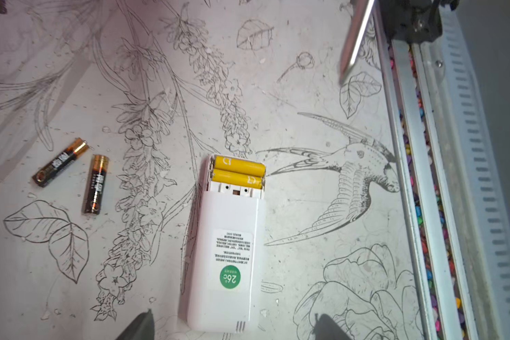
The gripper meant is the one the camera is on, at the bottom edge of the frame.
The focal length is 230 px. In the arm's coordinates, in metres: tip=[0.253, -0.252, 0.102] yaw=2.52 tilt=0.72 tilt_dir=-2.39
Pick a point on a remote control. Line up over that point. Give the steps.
Remote control: pixel (227, 258)
Going straight down, the gripper lands at: (212, 297)
Offset right in the picture ~ 0.009 m
Offset up in the picture ~ 0.026 m
Picture right, in the arm's axes = (cos(yaw), sin(yaw)) = (cos(2.52), sin(2.52)) = (-0.813, 0.582)
Picture up, in the arm's axes = (-sin(yaw), cos(yaw)) = (-0.582, -0.813)
Move = offset right * picture right + offset up * picture up = 0.009 * (-0.813, 0.582) + 0.026 * (-0.582, -0.813) = (-0.022, -0.016) m
Target = tip + move = (0.253, -0.252) + (-0.022, -0.016) = (0.231, -0.268) m
Length of the move = sqrt((-0.022)**2 + (-0.016)**2) = 0.027 m
Already lined up (within 0.02 m)? 0.027 >= 0.02, so no
